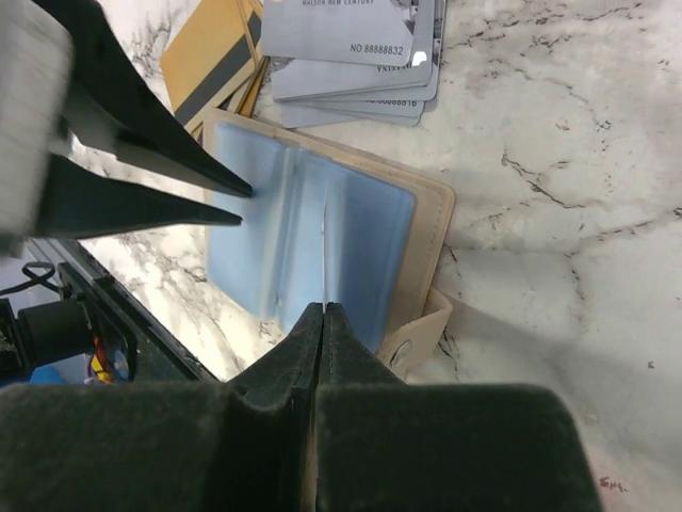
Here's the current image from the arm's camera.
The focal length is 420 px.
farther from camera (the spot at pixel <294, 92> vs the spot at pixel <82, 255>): The spot at pixel <82, 255>
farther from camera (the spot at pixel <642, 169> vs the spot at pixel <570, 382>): The spot at pixel <570, 382>
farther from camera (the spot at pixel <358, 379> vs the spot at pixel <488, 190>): The spot at pixel <488, 190>
